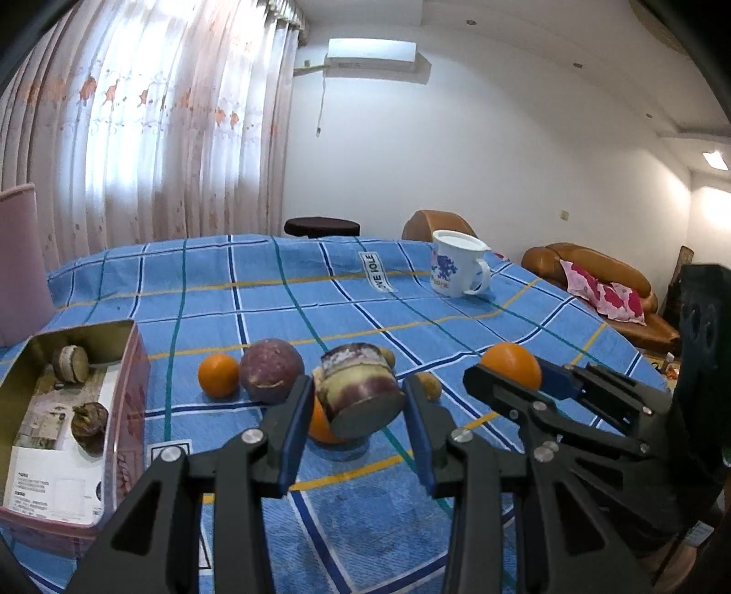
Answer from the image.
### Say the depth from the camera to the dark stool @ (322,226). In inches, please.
About 79.5 inches

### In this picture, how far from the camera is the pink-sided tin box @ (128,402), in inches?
About 5.2 inches

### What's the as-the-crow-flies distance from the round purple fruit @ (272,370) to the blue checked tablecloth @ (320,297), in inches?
About 8.4 inches

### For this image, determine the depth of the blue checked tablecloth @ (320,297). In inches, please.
About 15.3 inches

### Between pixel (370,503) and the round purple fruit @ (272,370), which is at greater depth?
The round purple fruit @ (272,370)

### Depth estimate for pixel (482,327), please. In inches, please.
About 14.2 inches

